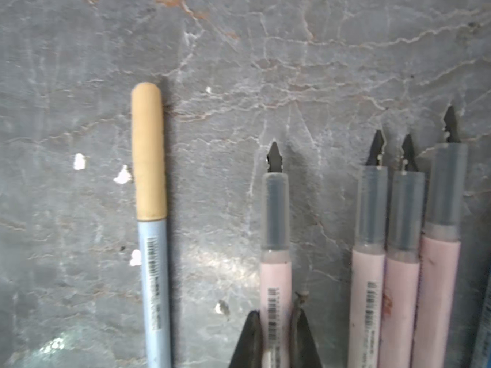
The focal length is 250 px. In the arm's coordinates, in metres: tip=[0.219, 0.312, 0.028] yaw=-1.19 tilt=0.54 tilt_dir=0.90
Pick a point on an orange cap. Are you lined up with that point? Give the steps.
Orange cap: at (147, 153)
Going straight down, the gripper lands at: (282, 305)
Offset right in the picture ≈ -0.058 m
Offset up in the picture ≈ 0.064 m
Picture right, in the arm's axes = (cos(yaw), sin(yaw)) = (cos(-1.19), sin(-1.19)) = (0.372, -0.928)
Picture up, in the arm's axes = (-sin(yaw), cos(yaw)) = (0.928, 0.372)
Move = offset right × picture right + offset up × picture up = -0.058 × (0.372, -0.928) + 0.064 × (0.928, 0.372) = (0.038, 0.078) m
New position = tip + move = (0.219, 0.312) + (0.038, 0.078) = (0.257, 0.390) m
Distance to move = √(0.038² + 0.078²) = 0.087 m
Lined up (within 0.02 m)? 0.087 ≥ 0.02, so no
